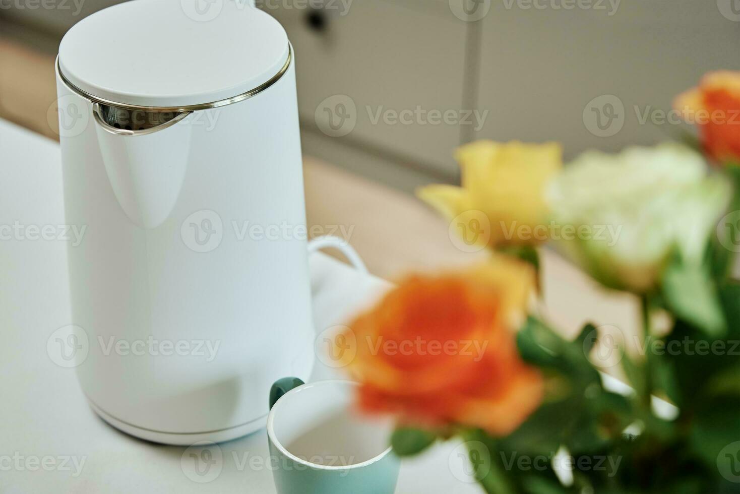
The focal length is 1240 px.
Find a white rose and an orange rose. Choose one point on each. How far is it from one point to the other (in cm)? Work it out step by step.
White rose: at (637, 210), depth: about 48.5 cm
Orange rose: at (450, 351), depth: about 46.7 cm
Difference in the image plane: about 9.1 cm
Depth difference = 48.5 - 46.7 = 1.8 cm
Distance = sqrt(difference in the image plane^2 + depth difference^2) = sqrt(9.1^2 + 1.8^2) = 9.3 cm
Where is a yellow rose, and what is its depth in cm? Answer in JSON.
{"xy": [500, 191], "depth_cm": 51.6}
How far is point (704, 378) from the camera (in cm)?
54.2
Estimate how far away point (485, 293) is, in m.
0.483
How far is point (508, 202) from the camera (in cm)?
51.8
